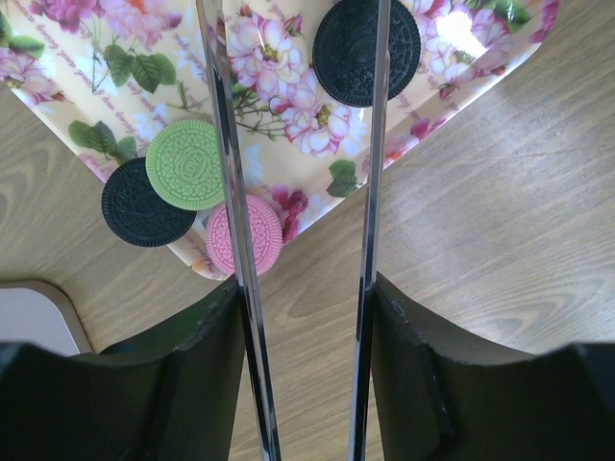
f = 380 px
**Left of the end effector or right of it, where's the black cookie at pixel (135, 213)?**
Looks like left.

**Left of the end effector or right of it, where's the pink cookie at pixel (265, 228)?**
Looks like left.

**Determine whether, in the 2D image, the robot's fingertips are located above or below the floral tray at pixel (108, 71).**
In the 2D image, the robot's fingertips are below the floral tray at pixel (108, 71).

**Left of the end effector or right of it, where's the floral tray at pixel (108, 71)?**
Looks like left.

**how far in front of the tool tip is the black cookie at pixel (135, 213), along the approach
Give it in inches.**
About 1.8 in, forward only.

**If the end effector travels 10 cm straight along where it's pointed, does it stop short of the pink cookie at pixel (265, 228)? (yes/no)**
No.

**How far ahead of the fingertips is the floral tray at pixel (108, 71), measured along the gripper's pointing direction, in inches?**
The floral tray at pixel (108, 71): 4.0 in.

